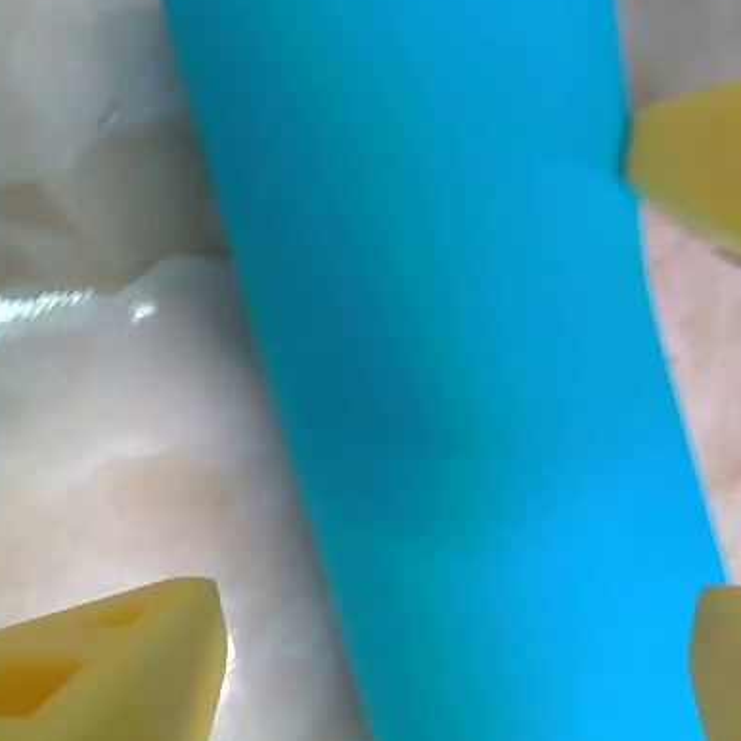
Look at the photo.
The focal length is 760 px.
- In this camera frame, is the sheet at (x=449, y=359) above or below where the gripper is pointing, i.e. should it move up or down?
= up
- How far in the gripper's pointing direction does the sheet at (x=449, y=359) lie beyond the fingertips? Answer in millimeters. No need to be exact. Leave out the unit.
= 41
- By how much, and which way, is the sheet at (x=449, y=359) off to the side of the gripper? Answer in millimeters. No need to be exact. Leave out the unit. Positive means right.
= -2
